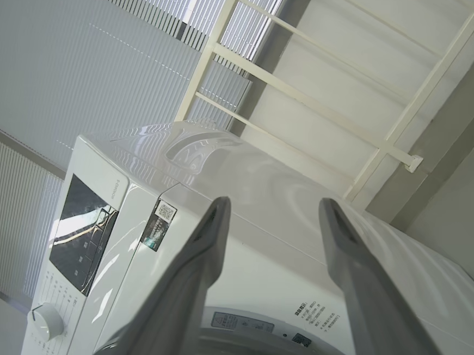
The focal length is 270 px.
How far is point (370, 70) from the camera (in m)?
1.008
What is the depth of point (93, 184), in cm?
31.7
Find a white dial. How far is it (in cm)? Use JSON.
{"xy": [43, 316], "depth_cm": 36.8}
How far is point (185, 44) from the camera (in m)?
1.032
